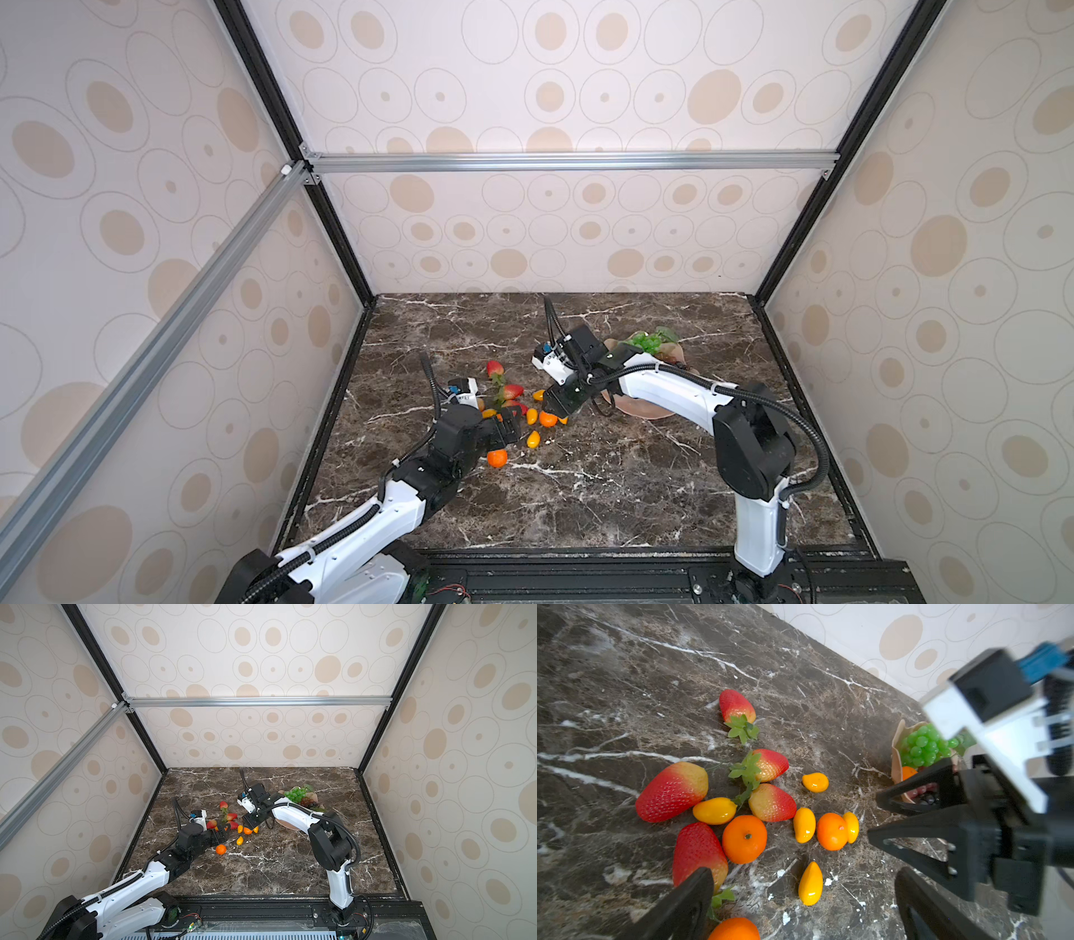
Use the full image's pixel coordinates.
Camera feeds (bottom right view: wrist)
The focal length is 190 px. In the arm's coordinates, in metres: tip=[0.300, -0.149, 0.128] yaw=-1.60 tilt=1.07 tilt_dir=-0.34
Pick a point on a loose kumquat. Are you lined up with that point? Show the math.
Loose kumquat: pixel (809, 883)
Spot straight below the gripper: (741, 885)
Offset right in the picture ≈ 0.066 m
Offset up in the picture ≈ 0.001 m
Picture right, in the arm's axes = (cos(yaw), sin(yaw)) = (cos(-1.60), sin(-1.60)) = (-0.029, -1.000)
Picture up, in the arm's axes = (-sin(yaw), cos(yaw)) = (1.000, -0.029)
Move = offset right * picture right + offset up * picture up = 0.066 * (-0.029, -1.000) + 0.001 * (1.000, -0.029) = (-0.001, -0.066) m
New position = tip + move = (0.300, -0.149) + (-0.001, -0.066) = (0.299, -0.215) m
Length of the move = sqrt((-0.001)^2 + (-0.066)^2) = 0.066 m
Lined up (within 0.02 m)? 0.066 >= 0.02, so no
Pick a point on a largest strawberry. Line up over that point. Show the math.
Largest strawberry: pixel (672, 791)
Spot straight below the gripper: (741, 885)
Offset right in the picture ≈ -0.077 m
Offset up in the picture ≈ 0.067 m
Picture right, in the arm's axes = (cos(yaw), sin(yaw)) = (cos(-1.60), sin(-1.60)) = (-0.029, -1.000)
Picture up, in the arm's axes = (-sin(yaw), cos(yaw)) = (1.000, -0.029)
Move = offset right * picture right + offset up * picture up = -0.077 * (-0.029, -1.000) + 0.067 * (1.000, -0.029) = (0.069, 0.075) m
New position = tip + move = (0.300, -0.149) + (0.069, 0.075) = (0.369, -0.074) m
Length of the move = sqrt(0.069^2 + 0.075^2) = 0.102 m
Already lined up (within 0.02 m)? 0.102 >= 0.02, so no
